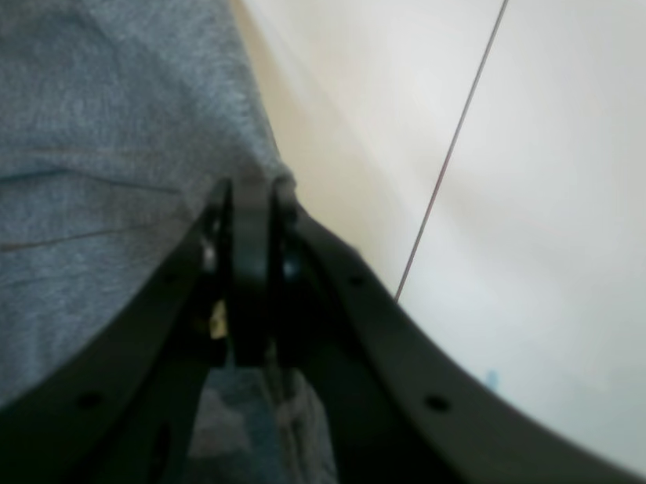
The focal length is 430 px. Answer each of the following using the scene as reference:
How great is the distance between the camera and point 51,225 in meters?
0.20

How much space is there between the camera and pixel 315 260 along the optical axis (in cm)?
9.0

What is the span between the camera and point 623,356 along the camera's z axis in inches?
8.36

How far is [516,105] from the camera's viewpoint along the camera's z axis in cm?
20.1

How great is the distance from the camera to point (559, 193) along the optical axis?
0.20 metres

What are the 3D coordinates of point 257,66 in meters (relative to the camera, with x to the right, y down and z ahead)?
(-0.032, -0.084, 0.206)

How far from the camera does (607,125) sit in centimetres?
20.0

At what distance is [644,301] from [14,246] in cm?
30.4

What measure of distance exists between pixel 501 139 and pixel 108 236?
0.19 meters

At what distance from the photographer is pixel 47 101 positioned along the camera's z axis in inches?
7.67

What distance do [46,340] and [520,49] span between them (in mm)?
270

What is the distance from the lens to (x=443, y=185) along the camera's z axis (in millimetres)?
207

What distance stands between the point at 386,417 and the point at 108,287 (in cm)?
18.5

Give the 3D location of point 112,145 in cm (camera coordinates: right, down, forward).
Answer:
(-10.1, -4.7, 19.6)

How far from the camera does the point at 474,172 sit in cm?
20.6

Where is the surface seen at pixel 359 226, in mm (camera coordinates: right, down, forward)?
(17, -7, 212)

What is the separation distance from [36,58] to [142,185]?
0.08 meters

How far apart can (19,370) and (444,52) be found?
270mm
